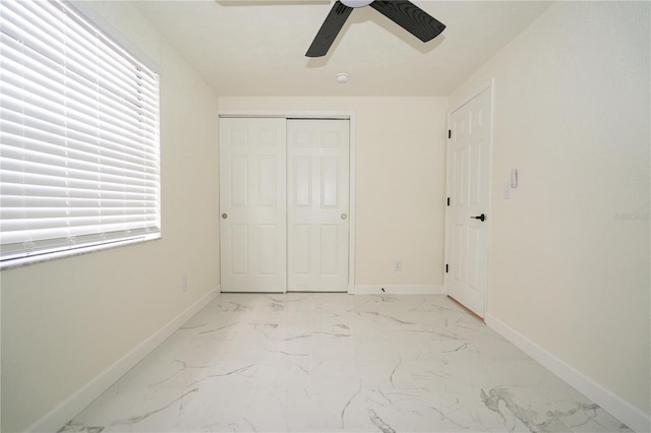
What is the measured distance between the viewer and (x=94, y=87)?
4.65 feet

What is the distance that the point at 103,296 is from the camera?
4.70 feet

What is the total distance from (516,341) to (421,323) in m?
0.67

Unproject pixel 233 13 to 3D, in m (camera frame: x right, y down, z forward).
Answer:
(-0.61, -1.36, 1.75)

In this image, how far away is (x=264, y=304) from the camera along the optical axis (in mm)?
2771

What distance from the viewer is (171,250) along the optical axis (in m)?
2.09

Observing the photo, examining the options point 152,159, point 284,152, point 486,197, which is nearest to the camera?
point 152,159

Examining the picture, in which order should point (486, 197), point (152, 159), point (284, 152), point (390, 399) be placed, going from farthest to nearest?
point (284, 152) > point (486, 197) > point (152, 159) > point (390, 399)

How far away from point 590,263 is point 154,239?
106 inches

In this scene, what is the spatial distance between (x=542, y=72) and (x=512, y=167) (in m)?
0.64

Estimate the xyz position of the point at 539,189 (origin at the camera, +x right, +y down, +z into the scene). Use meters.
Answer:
(1.44, -0.18, 1.75)

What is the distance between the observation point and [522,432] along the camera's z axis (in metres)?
1.19

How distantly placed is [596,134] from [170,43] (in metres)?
2.90

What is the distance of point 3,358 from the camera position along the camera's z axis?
0.99m

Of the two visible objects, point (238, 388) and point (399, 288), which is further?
point (399, 288)

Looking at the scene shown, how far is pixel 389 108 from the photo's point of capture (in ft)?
10.0

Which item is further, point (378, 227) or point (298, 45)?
point (378, 227)

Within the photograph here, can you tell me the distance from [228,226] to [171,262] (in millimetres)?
1079

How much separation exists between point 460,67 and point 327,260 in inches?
94.4

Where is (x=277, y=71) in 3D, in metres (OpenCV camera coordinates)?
(-0.46, -1.38, 2.49)

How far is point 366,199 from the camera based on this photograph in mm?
3105

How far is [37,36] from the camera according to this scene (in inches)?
45.0

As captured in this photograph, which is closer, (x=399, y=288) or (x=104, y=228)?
(x=104, y=228)
